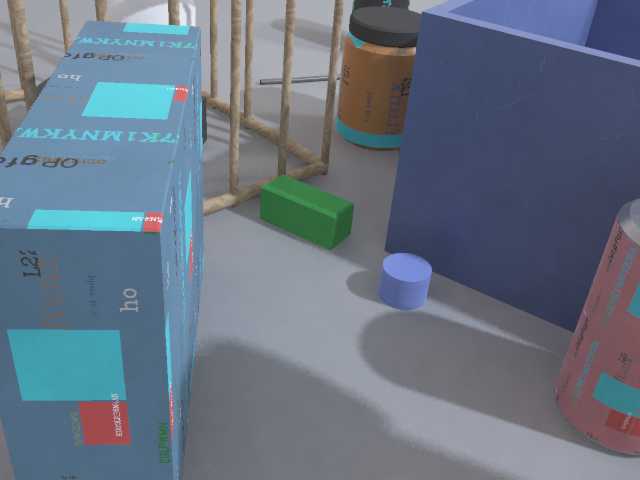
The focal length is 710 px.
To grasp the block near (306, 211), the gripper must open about 0.036 metres.
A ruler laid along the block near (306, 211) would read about 0.070 metres.
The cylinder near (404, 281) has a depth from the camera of 0.438 metres.
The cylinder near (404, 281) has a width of 0.030 metres.
